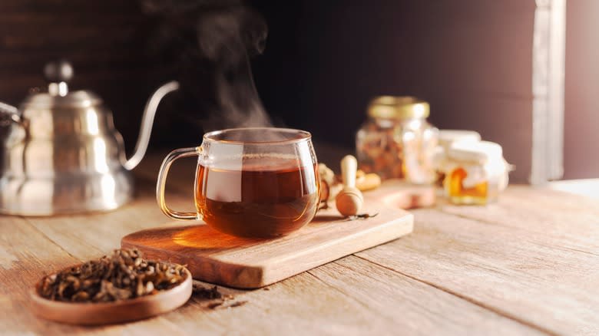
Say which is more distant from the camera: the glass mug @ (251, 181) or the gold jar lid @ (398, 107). the gold jar lid
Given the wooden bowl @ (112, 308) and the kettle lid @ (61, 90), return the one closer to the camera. the wooden bowl
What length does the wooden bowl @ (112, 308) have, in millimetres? approximately 114 millimetres
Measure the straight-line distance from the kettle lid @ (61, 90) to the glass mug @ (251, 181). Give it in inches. approximately 12.5 inches
